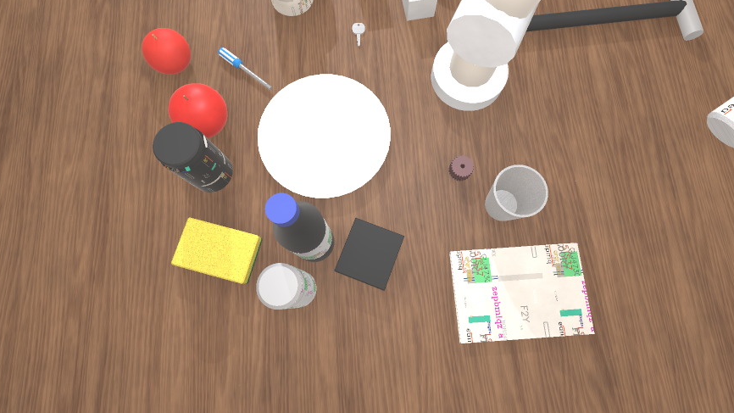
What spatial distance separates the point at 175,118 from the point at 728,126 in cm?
69.1

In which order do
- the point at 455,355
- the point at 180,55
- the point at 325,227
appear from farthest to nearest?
the point at 180,55, the point at 455,355, the point at 325,227

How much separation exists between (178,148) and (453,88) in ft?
1.338

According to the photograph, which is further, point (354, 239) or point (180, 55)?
point (180, 55)

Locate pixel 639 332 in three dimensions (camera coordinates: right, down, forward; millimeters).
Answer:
(390, 181, 573)

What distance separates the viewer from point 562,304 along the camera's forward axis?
1.882 ft

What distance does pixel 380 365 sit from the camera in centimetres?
56.8

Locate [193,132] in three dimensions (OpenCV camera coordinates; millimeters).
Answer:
(-222, -94, 516)

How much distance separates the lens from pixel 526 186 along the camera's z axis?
22.69 inches

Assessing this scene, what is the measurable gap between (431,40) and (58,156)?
0.640m

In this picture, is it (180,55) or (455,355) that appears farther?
(180,55)

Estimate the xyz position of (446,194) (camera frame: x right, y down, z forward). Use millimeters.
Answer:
(123, -18, 623)

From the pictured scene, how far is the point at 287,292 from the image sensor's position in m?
0.461

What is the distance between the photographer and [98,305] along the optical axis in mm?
592

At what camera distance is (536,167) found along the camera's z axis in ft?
2.070

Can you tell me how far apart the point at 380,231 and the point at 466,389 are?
249mm

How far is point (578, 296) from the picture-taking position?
576 mm

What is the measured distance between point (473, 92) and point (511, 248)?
245mm

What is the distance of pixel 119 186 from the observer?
2.077 feet

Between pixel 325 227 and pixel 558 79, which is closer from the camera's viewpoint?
pixel 325 227

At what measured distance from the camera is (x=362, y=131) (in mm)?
644

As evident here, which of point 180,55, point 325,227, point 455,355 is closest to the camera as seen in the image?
point 325,227

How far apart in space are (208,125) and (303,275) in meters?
0.275
